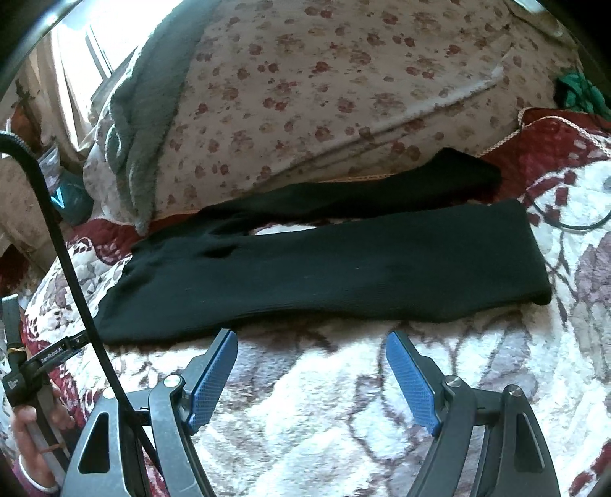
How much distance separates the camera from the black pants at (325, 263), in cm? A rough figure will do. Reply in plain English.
Roughly 19 centimetres from the viewpoint.
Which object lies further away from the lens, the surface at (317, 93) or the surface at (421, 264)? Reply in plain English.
The more distant is the surface at (317, 93).
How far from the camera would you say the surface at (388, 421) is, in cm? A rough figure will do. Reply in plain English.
It's 11 centimetres away.
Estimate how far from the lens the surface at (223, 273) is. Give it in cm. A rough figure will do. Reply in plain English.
Somewhere near 22 centimetres.
